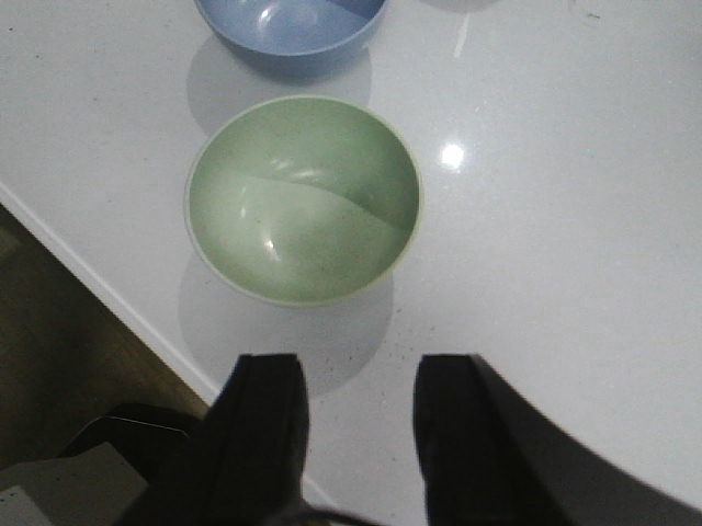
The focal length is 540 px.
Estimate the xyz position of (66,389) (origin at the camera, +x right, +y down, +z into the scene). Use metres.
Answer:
(-0.573, 0.284, 1.112)

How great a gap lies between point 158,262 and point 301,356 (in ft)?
0.373

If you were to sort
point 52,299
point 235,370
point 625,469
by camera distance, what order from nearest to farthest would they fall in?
point 235,370 → point 625,469 → point 52,299

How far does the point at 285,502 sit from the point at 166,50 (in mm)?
410

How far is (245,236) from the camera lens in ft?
1.108

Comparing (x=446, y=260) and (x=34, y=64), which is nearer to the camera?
(x=446, y=260)

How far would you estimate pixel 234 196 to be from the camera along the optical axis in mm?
335

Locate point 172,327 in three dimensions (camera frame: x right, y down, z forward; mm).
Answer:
(-110, 48, 341)

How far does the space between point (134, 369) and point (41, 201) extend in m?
0.837

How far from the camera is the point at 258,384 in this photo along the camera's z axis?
3.95 inches

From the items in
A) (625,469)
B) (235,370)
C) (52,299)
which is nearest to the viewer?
(235,370)

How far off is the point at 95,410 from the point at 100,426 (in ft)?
0.513

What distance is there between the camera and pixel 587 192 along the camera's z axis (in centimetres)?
37.1

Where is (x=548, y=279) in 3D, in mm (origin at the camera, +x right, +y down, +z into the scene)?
(130, 19, 349)

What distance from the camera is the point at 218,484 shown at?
0.249ft

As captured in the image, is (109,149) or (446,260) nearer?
(446,260)

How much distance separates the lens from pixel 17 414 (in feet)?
3.589

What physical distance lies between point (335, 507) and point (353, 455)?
0.029 m

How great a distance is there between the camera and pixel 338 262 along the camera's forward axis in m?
0.343

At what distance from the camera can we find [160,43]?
16.45 inches

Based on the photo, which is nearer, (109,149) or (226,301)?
(226,301)

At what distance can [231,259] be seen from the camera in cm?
31.7

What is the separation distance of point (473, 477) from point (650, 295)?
319mm
